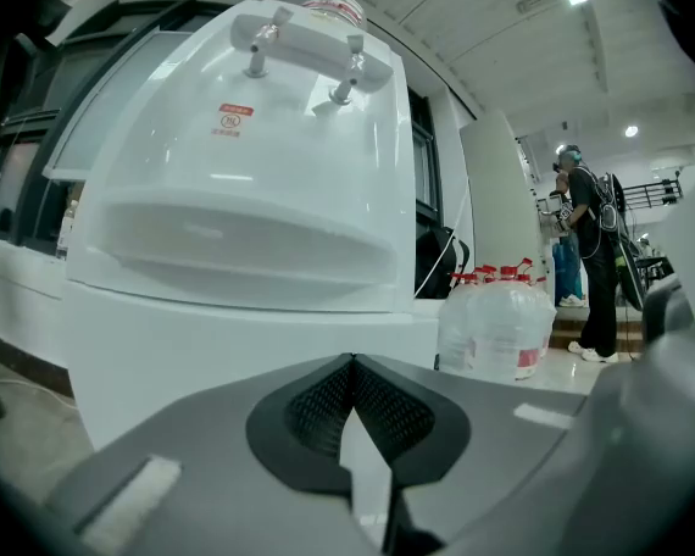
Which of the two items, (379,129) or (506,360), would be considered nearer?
(379,129)

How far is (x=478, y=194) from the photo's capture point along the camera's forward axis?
42.84 inches

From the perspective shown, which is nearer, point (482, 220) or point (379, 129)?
point (379, 129)

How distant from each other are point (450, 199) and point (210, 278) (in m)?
1.62

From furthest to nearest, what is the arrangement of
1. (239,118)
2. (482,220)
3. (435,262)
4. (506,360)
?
(482,220), (435,262), (506,360), (239,118)

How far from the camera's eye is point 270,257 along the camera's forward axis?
0.322 feet

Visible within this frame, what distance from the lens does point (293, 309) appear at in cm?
11.8

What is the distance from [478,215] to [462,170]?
0.43m

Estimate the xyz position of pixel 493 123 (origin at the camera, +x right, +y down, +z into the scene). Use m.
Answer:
(1.134, -1.187, 0.916)

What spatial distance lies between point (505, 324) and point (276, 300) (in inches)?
25.90

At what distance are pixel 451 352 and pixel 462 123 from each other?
6.719 feet

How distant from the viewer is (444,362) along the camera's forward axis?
73.9 cm

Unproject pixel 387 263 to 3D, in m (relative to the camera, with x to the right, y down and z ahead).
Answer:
(0.031, -0.011, 0.143)

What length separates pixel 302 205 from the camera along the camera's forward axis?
0.494 ft

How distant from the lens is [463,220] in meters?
1.16

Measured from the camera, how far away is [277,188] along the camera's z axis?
0.461ft

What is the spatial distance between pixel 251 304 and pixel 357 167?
165mm

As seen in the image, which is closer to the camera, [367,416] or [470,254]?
[367,416]

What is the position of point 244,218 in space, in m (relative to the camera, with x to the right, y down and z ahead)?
(-0.051, -0.029, 0.081)

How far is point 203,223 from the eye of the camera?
76mm

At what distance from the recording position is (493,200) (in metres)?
1.00

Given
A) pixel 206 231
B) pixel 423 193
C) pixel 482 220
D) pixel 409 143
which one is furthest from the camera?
pixel 423 193

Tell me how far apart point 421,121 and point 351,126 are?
7.022ft
